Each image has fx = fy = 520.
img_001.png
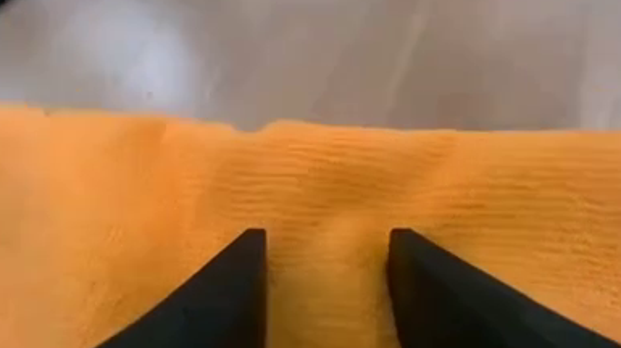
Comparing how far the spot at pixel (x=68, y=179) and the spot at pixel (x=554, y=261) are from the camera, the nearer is the spot at pixel (x=554, y=261).
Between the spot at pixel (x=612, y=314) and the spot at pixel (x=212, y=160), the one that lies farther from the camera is the spot at pixel (x=212, y=160).
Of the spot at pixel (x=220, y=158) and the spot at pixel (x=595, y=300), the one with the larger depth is the spot at pixel (x=220, y=158).
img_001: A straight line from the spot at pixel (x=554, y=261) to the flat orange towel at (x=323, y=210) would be 0.049 m long.
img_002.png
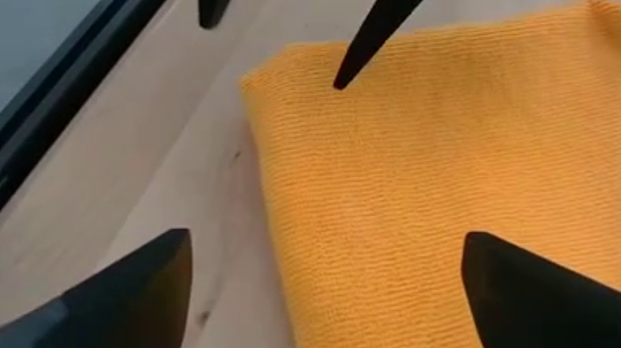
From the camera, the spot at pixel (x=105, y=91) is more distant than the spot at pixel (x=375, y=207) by 0.034 m.
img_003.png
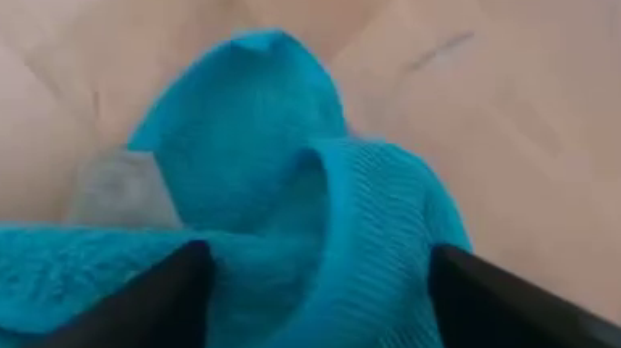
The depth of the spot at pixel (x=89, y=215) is 0.113 m.
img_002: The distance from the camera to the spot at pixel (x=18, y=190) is 0.206 m.
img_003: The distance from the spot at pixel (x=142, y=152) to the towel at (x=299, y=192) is 0.036 m.
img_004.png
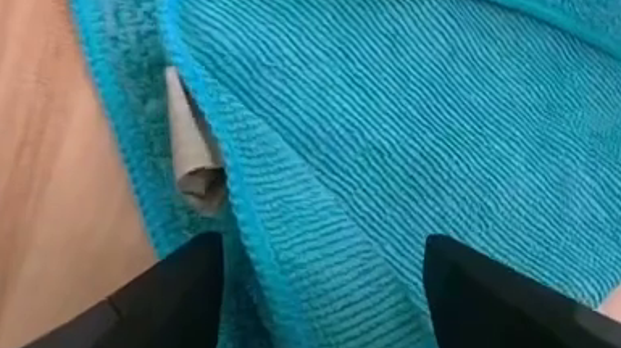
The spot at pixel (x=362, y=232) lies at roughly 0.130 m from the camera.
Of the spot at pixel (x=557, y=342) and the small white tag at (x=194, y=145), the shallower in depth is the spot at pixel (x=557, y=342).
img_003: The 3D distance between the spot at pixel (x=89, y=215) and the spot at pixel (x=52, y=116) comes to 0.025 m.
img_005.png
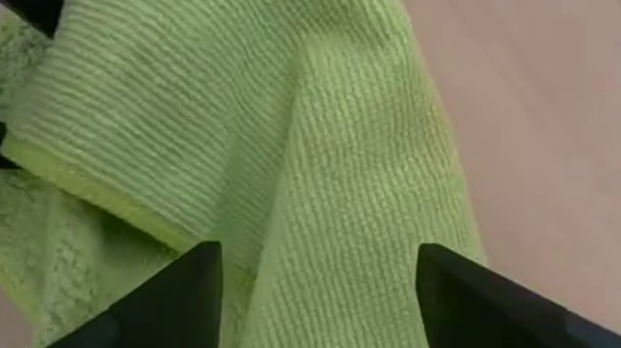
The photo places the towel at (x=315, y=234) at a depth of 0.129 m.
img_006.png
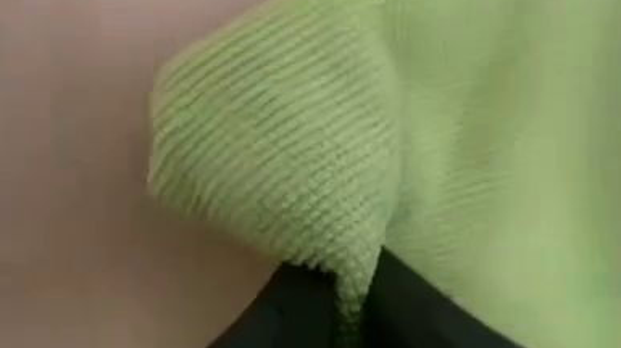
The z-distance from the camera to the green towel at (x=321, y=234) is 0.093 m.
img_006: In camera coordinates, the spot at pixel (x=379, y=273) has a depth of 0.088 m.
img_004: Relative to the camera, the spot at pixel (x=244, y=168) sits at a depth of 0.117 m.
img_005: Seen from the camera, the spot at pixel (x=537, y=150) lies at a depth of 0.164 m.
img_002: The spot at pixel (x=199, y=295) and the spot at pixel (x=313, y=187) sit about 0.058 m from each other.
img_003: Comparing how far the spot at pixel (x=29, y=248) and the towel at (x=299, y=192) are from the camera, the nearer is the spot at pixel (x=29, y=248).
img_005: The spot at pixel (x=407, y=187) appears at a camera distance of 0.136 m.
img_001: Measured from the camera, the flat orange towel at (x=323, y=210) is 0.118 m away.
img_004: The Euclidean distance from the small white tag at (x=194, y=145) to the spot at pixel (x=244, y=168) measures 0.012 m.
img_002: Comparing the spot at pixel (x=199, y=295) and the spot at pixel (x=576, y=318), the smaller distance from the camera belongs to the spot at pixel (x=576, y=318).
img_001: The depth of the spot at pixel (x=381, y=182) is 0.119 m.
